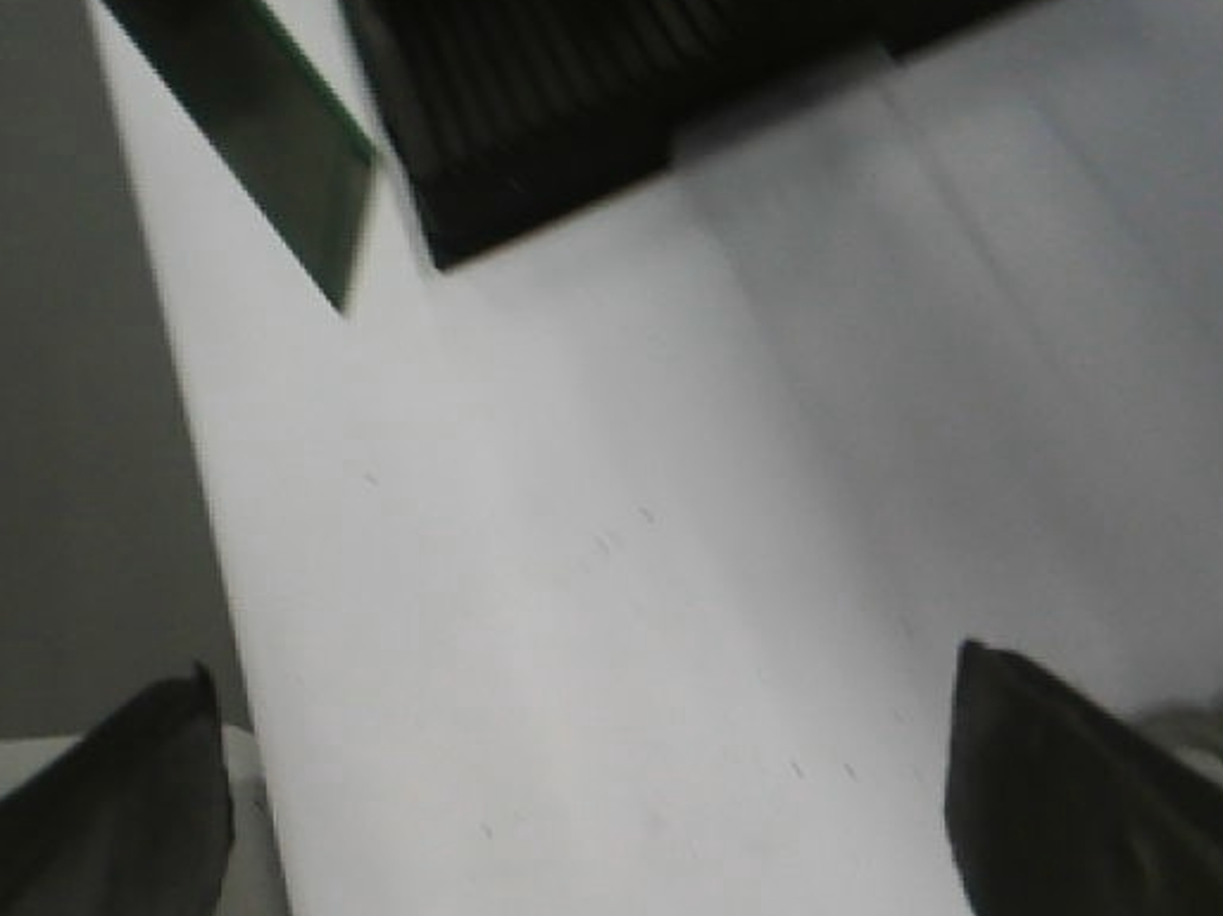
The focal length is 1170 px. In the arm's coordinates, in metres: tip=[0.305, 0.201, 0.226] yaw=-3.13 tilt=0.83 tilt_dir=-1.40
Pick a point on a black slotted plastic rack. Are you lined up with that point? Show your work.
Black slotted plastic rack: pixel (541, 32)
Spot straight below the gripper: (742, 913)
Gap right in the picture ~ -0.046 m
Gap up in the picture ~ 0.290 m
Picture right, in the arm's axes = (cos(yaw), sin(yaw)) = (cos(-3.13), sin(-3.13)) = (-1.000, -0.012)
Picture up, in the arm's axes = (-sin(yaw), cos(yaw)) = (0.012, -1.000)
Move = gap right * picture right + gap up * picture up = -0.046 * (-1.000, -0.012) + 0.290 * (0.012, -1.000) = (0.049, -0.289) m
New position = tip + move = (0.305, 0.201) + (0.049, -0.289) = (0.354, -0.088) m
Distance to move = sqrt(0.049**2 + (-0.289)**2) = 0.293 m
Lined up (within 0.02 m)? 0.293 >= 0.02, so no
